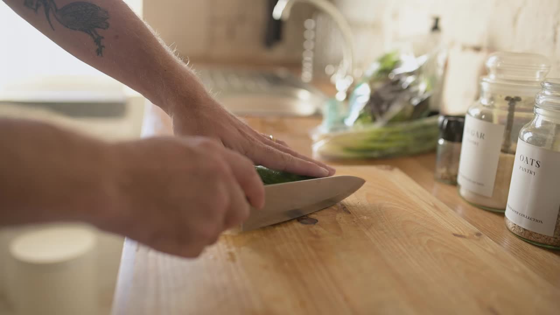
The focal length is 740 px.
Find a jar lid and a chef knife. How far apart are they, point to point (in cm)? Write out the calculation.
Jar lid: pixel (517, 67), depth ≈ 91.1 cm
Chef knife: pixel (300, 199), depth ≈ 85.1 cm
Gap in the image plane ≈ 31.5 cm
Depth gap = 91.1 - 85.1 = 6.0 cm
Total distance = sqrt(gap in the image plane^2 + depth gap^2) = sqrt(31.5^2 + 6.0^2) = 32.1 cm
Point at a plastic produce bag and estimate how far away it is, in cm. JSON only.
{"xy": [385, 109], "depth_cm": 120.8}
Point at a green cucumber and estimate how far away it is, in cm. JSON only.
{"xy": [278, 176], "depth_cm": 88.2}
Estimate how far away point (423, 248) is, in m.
0.808
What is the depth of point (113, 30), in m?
0.977
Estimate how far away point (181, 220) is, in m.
0.698
